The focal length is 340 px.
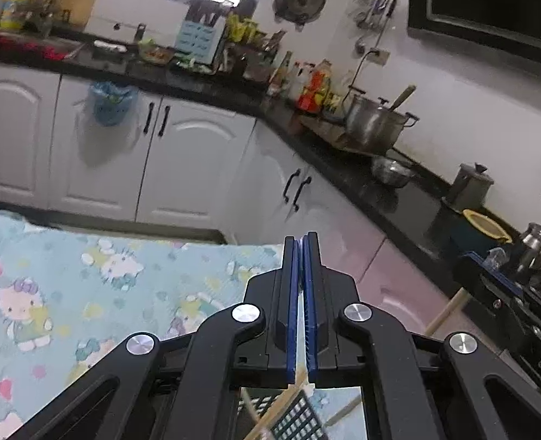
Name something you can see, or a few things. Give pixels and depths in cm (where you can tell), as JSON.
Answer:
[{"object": "light blue cartoon-print cloth", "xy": [40, 296], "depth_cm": 42.2}, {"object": "basket", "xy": [293, 424], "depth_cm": 34.3}, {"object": "thin chopstick", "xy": [266, 424]}]

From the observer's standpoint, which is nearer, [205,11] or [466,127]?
[466,127]

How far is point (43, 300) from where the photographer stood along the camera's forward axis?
1.374 ft

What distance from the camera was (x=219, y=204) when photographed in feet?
5.06

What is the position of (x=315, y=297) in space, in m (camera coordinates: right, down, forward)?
(0.012, 0.021, 0.088)

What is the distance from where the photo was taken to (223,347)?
7.3cm

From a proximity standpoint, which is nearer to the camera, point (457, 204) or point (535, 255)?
point (535, 255)

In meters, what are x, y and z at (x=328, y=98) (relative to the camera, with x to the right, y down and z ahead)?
(0.286, -0.600, 1.573)

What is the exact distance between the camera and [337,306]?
8.5 cm

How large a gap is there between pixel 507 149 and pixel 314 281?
1.21 meters

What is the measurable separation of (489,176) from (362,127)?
1.632 feet

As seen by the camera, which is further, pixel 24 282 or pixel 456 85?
pixel 456 85

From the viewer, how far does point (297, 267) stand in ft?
0.34

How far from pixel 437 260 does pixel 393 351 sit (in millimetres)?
644

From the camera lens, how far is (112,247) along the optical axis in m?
0.59

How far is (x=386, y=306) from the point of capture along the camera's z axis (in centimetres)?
74.9

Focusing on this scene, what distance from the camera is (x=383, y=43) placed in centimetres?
147.3

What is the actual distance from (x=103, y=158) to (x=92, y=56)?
0.42m
